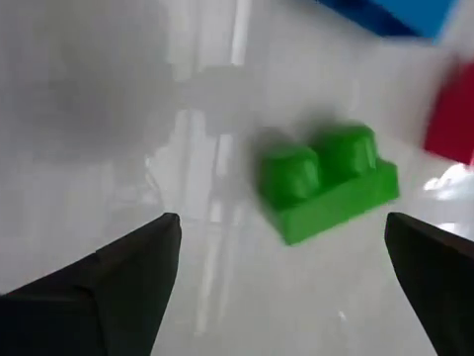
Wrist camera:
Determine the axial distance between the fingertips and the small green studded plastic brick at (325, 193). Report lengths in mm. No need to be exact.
36
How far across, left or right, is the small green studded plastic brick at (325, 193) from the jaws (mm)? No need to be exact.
right 22
